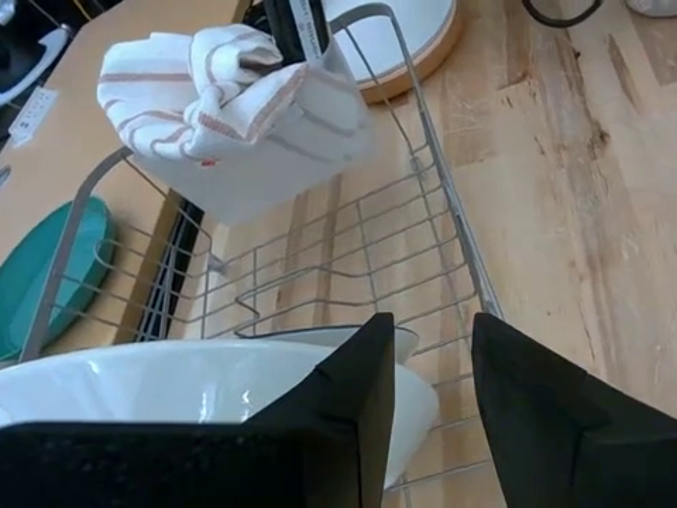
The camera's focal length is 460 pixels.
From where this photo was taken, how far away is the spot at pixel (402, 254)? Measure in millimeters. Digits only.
392
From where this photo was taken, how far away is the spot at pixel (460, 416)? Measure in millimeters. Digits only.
300
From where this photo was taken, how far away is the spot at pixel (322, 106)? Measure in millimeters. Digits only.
328
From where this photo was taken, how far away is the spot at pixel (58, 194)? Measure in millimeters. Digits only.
859
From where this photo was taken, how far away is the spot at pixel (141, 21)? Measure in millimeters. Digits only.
1176
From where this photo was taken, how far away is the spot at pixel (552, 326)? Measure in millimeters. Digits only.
297
